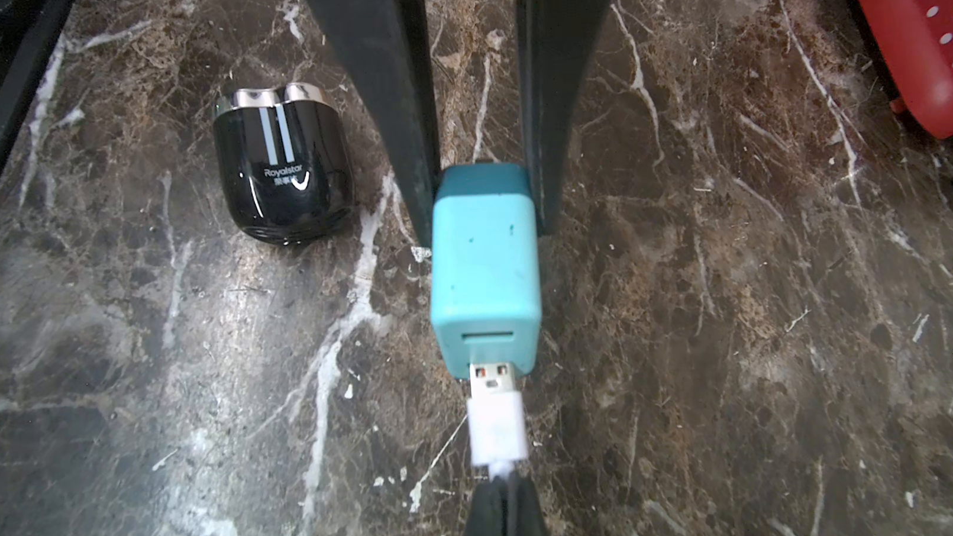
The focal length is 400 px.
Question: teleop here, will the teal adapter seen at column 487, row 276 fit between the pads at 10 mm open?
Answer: nope

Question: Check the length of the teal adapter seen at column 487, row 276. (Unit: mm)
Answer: Lengthwise, the teal adapter seen at column 487, row 276 comes in at around 49 mm.

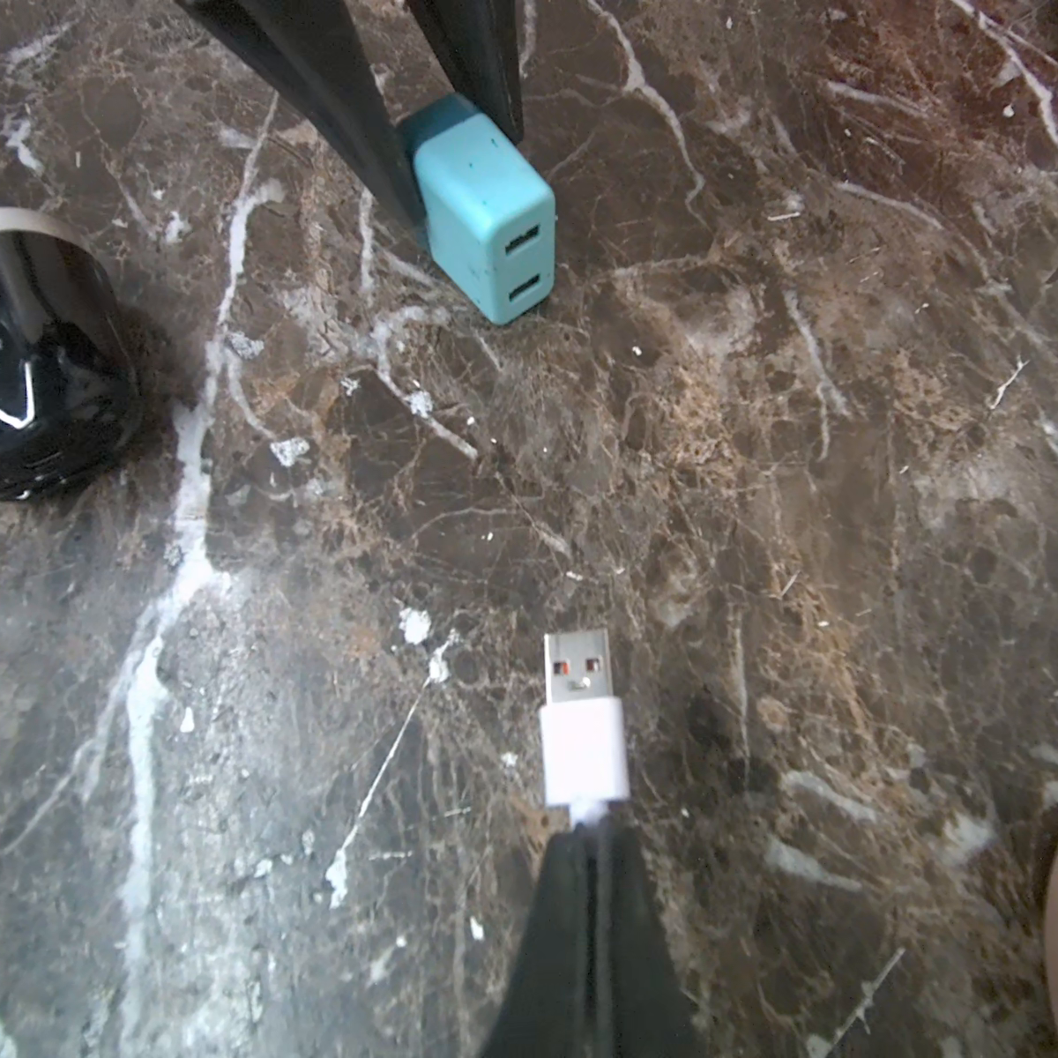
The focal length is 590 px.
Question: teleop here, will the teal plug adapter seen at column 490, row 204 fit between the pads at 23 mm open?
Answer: nope

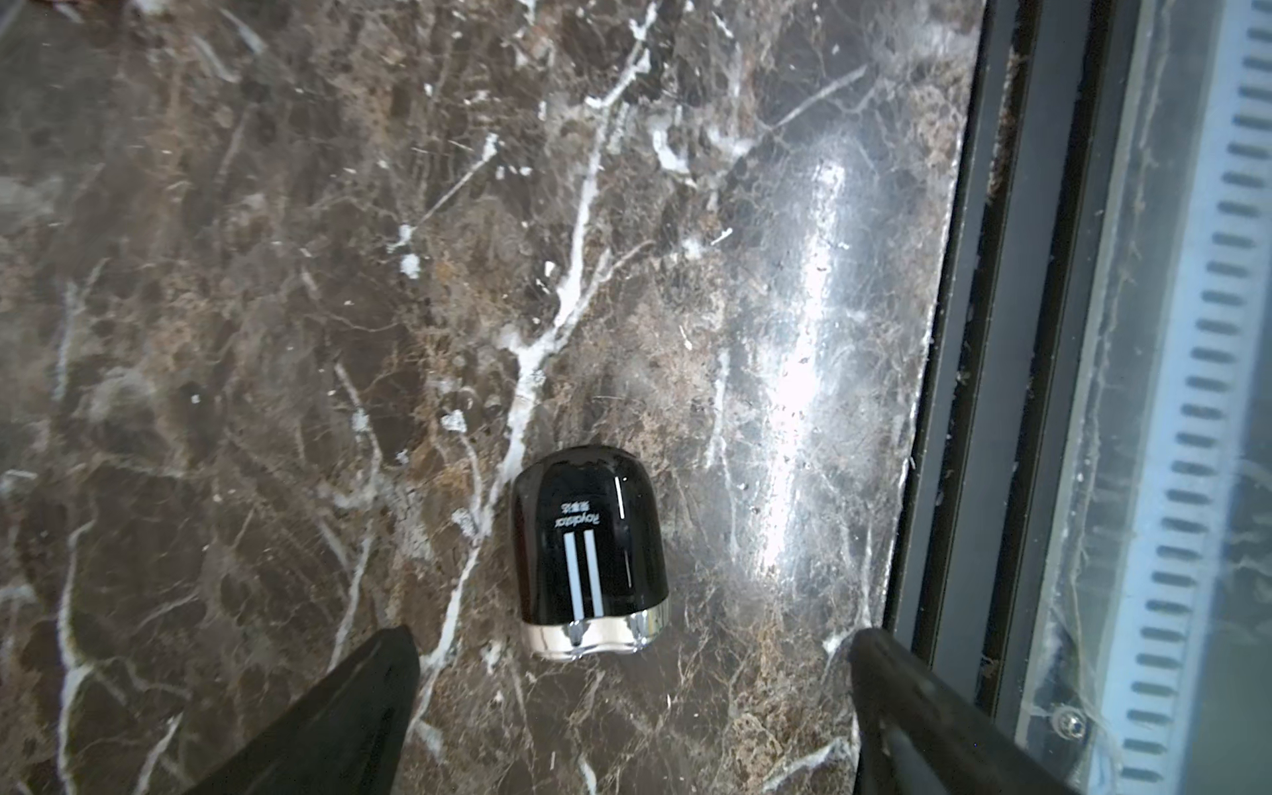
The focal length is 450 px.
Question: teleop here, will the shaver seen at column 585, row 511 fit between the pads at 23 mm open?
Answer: nope

